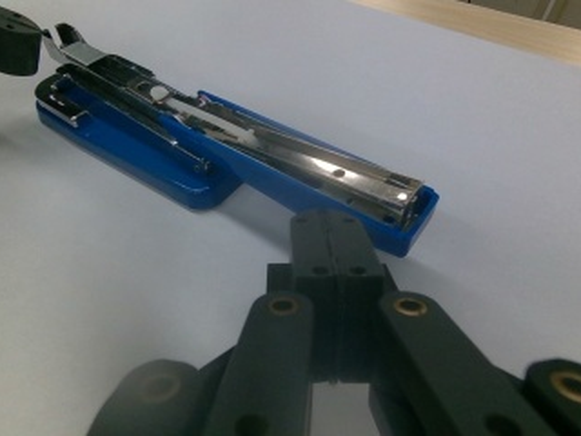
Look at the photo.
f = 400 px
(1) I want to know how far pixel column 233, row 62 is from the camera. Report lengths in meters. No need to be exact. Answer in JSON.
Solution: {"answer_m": 0.25}
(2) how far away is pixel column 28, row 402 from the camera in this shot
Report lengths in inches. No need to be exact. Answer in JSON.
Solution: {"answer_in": 5}
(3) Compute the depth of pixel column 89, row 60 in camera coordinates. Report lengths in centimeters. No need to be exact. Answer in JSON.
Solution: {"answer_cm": 19}
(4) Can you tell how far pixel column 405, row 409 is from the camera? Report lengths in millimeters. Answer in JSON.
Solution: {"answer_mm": 62}
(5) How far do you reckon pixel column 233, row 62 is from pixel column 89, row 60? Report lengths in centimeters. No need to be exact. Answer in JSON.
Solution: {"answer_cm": 9}
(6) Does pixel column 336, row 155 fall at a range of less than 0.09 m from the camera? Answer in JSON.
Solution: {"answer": false}
